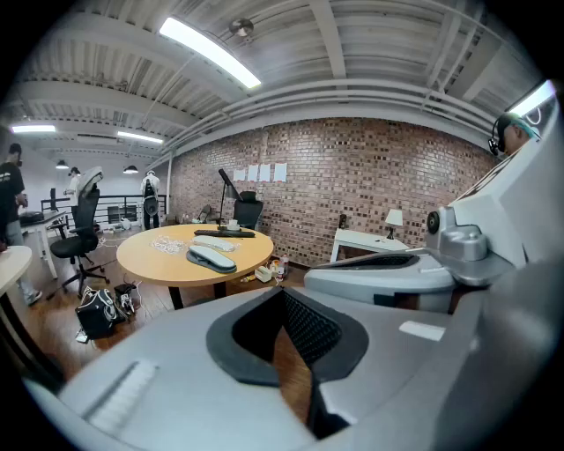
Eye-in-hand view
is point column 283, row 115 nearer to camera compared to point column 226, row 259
no
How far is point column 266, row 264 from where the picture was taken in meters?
2.17
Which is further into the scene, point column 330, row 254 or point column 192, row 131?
point column 192, row 131
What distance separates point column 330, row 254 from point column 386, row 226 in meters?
0.89
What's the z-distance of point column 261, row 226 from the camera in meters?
2.39
